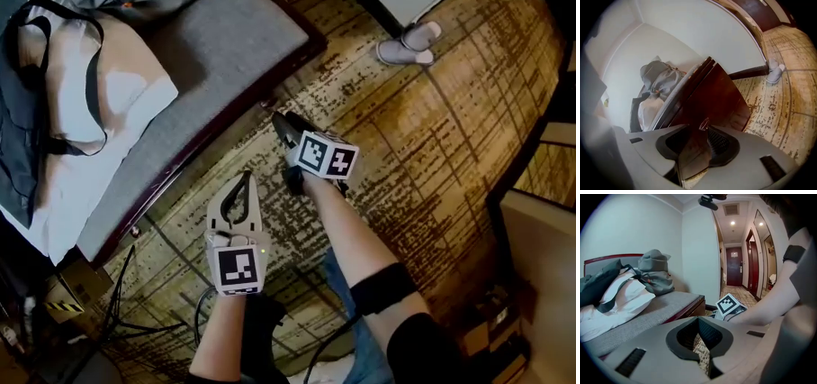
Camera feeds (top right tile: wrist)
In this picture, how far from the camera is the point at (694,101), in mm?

Roughly 153 mm.

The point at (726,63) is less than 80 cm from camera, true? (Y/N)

Y

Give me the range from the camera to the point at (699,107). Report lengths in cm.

The camera is 15.7 cm from the point at (699,107).

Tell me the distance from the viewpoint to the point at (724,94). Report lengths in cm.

17.9 cm or so.

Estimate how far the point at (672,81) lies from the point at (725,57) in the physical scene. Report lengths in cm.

Around 61.8 cm.

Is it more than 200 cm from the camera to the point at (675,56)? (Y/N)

N

